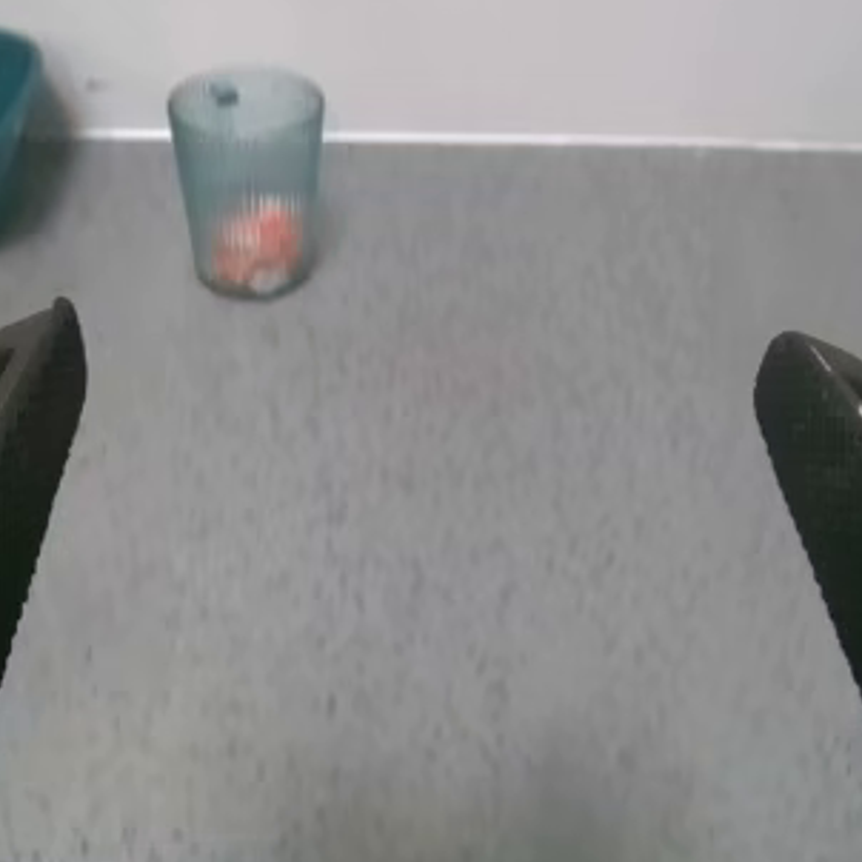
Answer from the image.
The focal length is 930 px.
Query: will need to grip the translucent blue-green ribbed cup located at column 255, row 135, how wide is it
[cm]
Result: It measures about 7 cm.
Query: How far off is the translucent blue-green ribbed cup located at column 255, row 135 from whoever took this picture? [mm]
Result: Roughly 472 mm from the viewpoint.
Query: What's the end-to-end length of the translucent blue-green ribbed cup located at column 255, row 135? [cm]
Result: close to 13 cm
